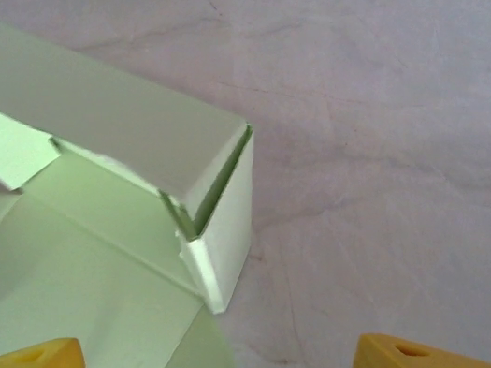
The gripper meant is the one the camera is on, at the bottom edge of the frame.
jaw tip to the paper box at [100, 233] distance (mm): 146
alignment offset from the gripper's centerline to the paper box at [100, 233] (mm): left: 68 and down: 32
